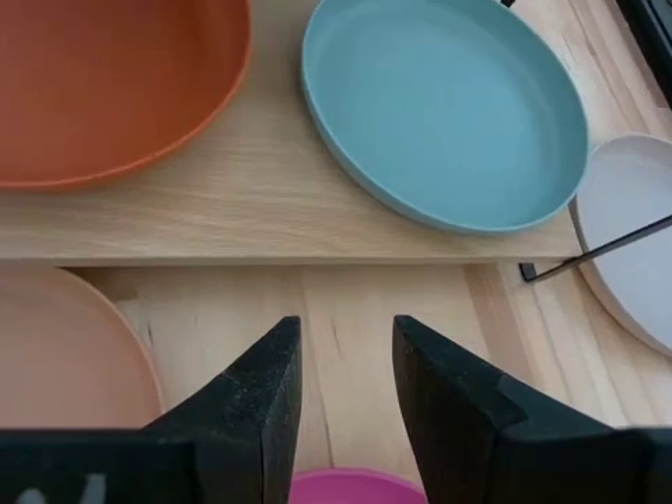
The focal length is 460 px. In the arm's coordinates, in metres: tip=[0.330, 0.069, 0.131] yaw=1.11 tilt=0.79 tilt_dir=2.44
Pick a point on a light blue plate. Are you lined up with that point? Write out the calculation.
Light blue plate: pixel (444, 98)
Spot straight below the gripper: (269, 394)
Offset right in the picture ≈ 0.099 m
Offset up in the picture ≈ 0.180 m
Picture right, in the arm's axes = (cos(yaw), sin(yaw)) = (cos(1.11), sin(1.11)) = (0.445, 0.896)
Picture up, in the arm's axes = (-sin(yaw), cos(yaw)) = (-0.896, 0.445)
Move = offset right × picture right + offset up × picture up = 0.099 × (0.445, 0.896) + 0.180 × (-0.896, 0.445) = (-0.117, 0.169) m
Target = tip + move = (0.330, 0.069) + (-0.117, 0.169) = (0.213, 0.238) m
Length of the move = √((-0.117)² + 0.169²) = 0.206 m
Lined up (within 0.02 m)? 0.206 ≥ 0.02, so no
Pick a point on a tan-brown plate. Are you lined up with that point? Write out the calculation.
Tan-brown plate: pixel (2, 347)
Spot straight below the gripper: (269, 394)
Offset right in the picture ≈ -0.130 m
Offset up in the picture ≈ 0.017 m
Picture right, in the arm's axes = (cos(yaw), sin(yaw)) = (cos(1.11), sin(1.11)) = (0.445, 0.896)
Picture up, in the arm's axes = (-sin(yaw), cos(yaw)) = (-0.896, 0.445)
Move = offset right × picture right + offset up × picture up = -0.130 × (0.445, 0.896) + 0.017 × (-0.896, 0.445) = (-0.073, -0.109) m
Target = tip + move = (0.330, 0.069) + (-0.073, -0.109) = (0.257, -0.040) m
Length of the move = √((-0.073)² + (-0.109)²) = 0.131 m
Lined up (within 0.02 m)? 0.131 ≥ 0.02, so no
